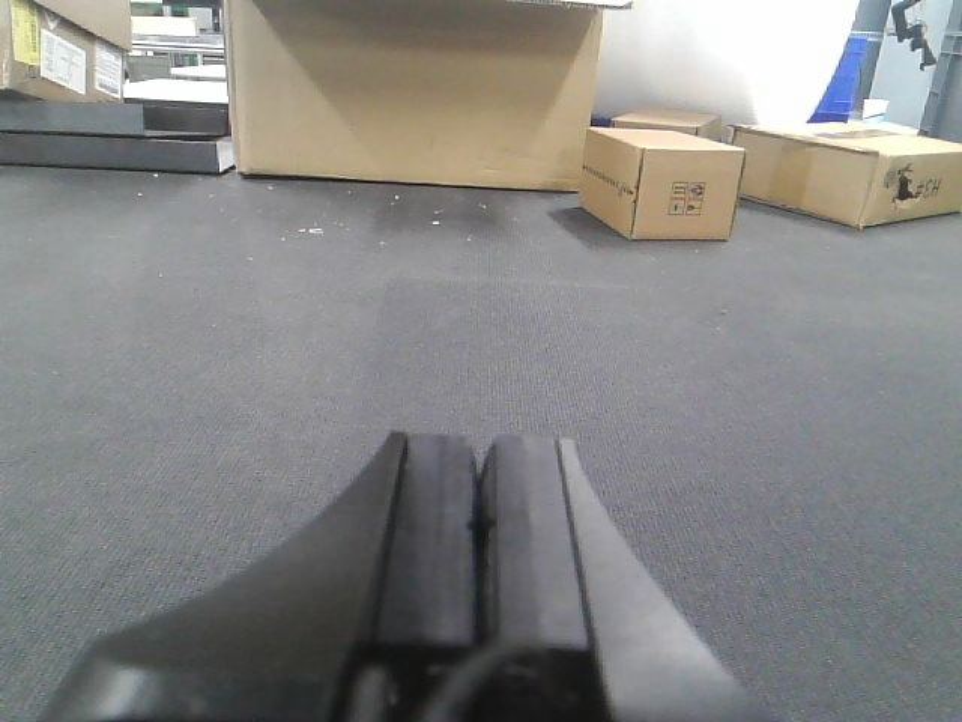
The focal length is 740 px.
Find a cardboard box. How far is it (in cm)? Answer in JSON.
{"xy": [656, 184], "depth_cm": 73.9}
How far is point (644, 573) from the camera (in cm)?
8.6
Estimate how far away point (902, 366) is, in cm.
51.2
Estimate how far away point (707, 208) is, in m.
0.76
